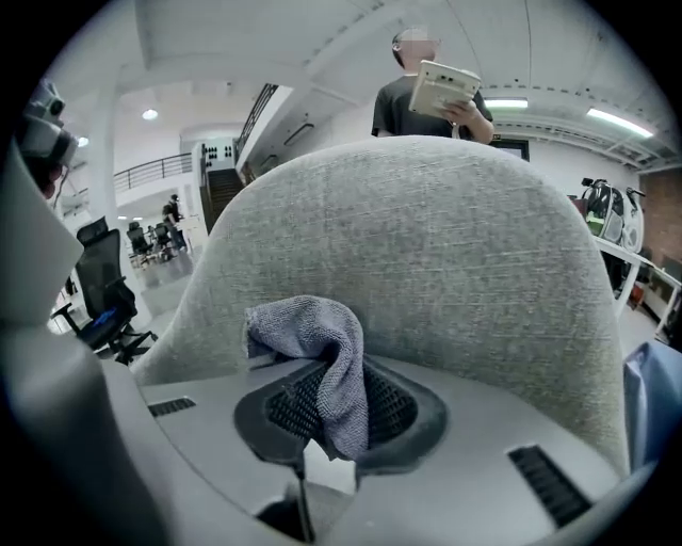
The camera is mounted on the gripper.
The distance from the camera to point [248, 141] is 326.9 centimeters.
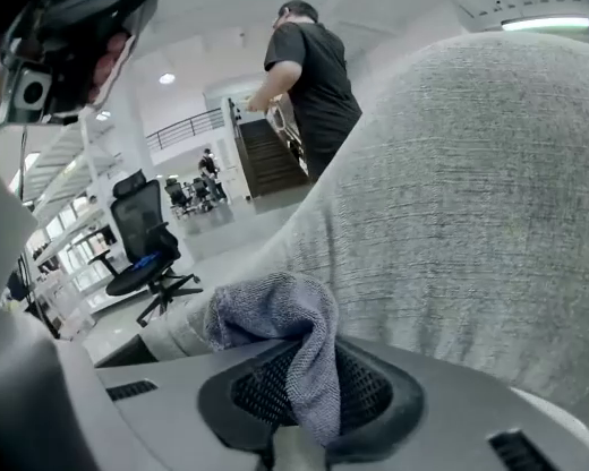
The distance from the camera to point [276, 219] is 217.8 centimeters.
